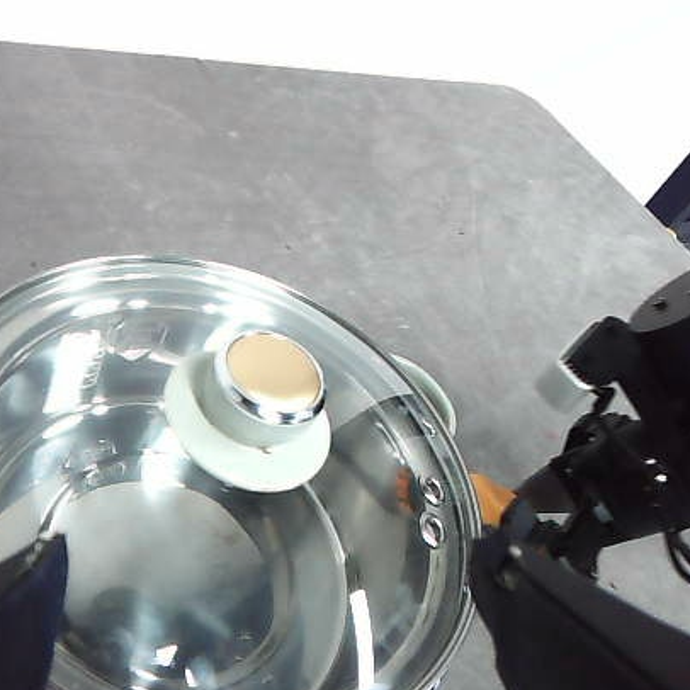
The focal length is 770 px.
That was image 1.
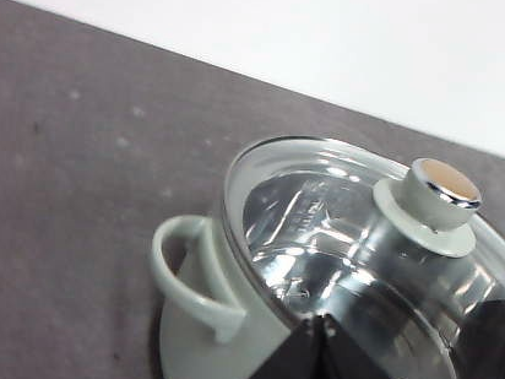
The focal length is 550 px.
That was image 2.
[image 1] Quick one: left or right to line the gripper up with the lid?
Left
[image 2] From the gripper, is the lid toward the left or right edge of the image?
Right
